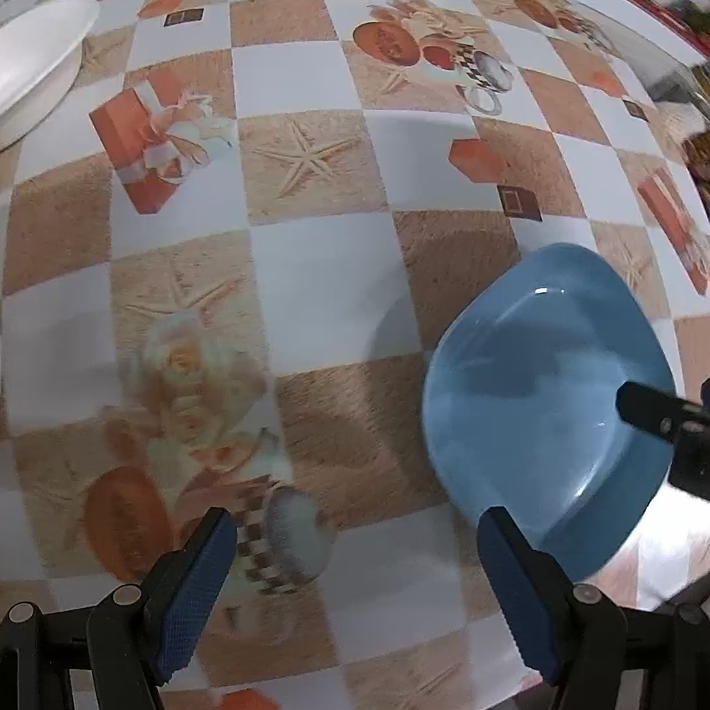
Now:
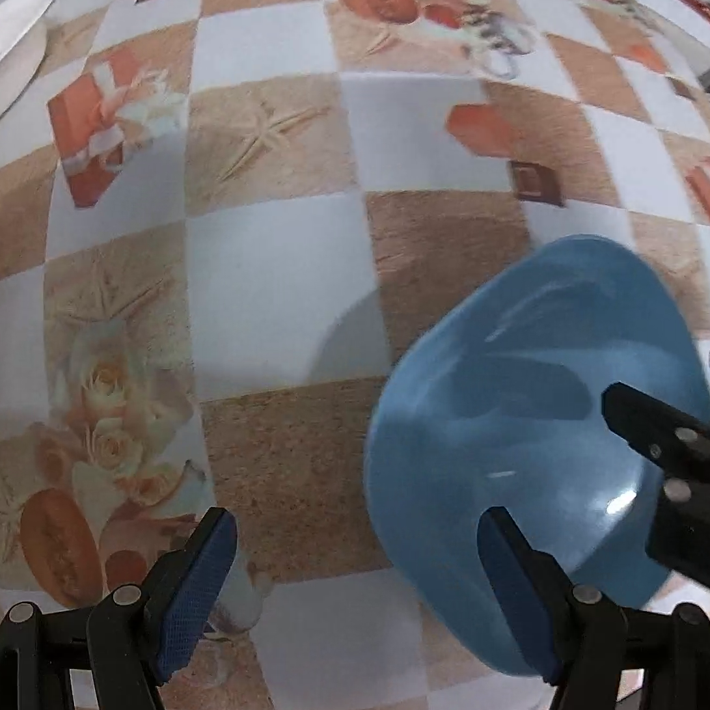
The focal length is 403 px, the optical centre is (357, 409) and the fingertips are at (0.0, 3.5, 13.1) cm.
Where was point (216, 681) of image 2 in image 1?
[281, 636]
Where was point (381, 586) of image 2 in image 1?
[428, 523]
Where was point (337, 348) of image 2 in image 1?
[383, 333]
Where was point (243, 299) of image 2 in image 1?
[306, 294]
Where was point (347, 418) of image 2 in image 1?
[394, 386]
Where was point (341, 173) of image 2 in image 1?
[375, 196]
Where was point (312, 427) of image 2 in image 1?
[367, 394]
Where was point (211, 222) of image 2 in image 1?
[272, 231]
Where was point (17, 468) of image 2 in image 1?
[84, 451]
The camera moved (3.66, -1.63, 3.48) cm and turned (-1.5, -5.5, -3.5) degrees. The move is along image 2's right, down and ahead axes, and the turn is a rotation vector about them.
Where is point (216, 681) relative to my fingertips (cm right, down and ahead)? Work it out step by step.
Match in image 1: (281, 636)
Lens distortion: too large to triangulate
Depth by eye ≈ 13.6 cm
Right of the camera ≈ -6.1 cm
Down from the camera ≈ 11.6 cm
Offset = (right, down, depth) - fingertips = (-6.1, 11.6, 13.6) - (0.0, 3.5, 13.1) = (-6.1, 8.1, 0.5) cm
Is that point where the fingertips would close? no
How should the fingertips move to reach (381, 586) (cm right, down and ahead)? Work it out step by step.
Match in image 1: (428, 523)
Lens distortion: small
Corrected for the turn = (428, 523) rotated by (1.5, 5.5, 3.5) degrees = (461, 519)
Disparity in x = 461 - 381 = 80 px
Pixels from centre = 461 - 357 = 104 px
Depth = (focal length × move right - pixels from centre × move ahead) / disparity = (403 × 3.66 - 104 × 3.48) / 80 = (1474.98 - 361.92) / 80 = 1113.06 / 80 = 13.9 cm
Right of the camera ≈ 0.9 cm
Down from the camera ≈ 6.5 cm
Offset = (right, down, depth) - fingertips = (0.9, 6.5, 13.9) - (0.0, 3.5, 13.1) = (0.9, 3.0, 0.8) cm
Is that point where the fingertips would close? no
